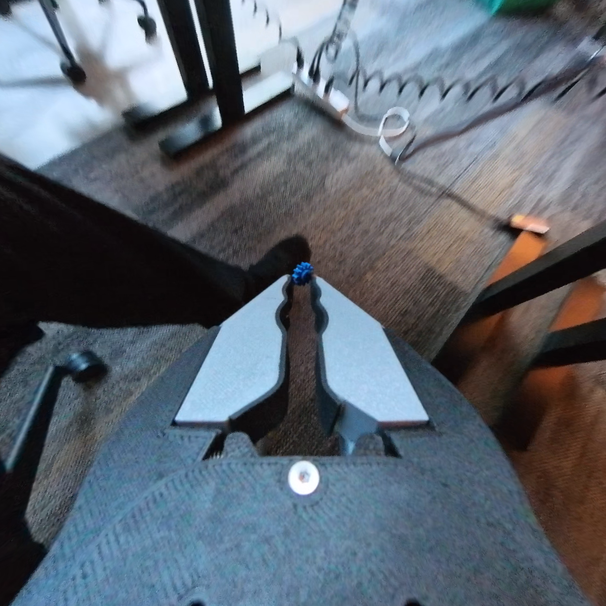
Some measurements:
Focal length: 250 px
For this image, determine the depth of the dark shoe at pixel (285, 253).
It's 59.7 cm away.
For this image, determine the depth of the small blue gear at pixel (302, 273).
It's 14.2 cm away.
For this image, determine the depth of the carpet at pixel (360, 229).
It's 77.7 cm away.
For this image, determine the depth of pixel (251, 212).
It's 77.5 cm away.
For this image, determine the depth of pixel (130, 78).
It's 95.6 cm away.
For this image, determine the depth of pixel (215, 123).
It's 85.9 cm away.
